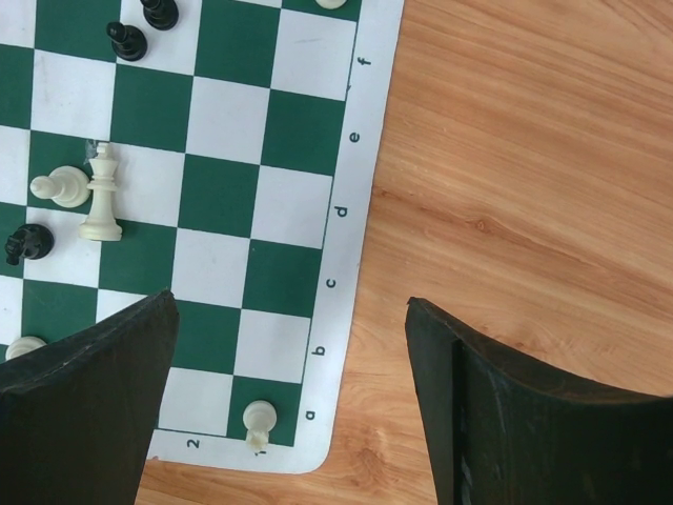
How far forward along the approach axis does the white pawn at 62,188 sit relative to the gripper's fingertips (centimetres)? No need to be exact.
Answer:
7 centimetres
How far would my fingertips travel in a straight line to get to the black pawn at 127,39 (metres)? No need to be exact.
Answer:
0.15 metres
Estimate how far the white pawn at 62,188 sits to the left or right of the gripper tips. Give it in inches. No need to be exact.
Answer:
4 inches to the left
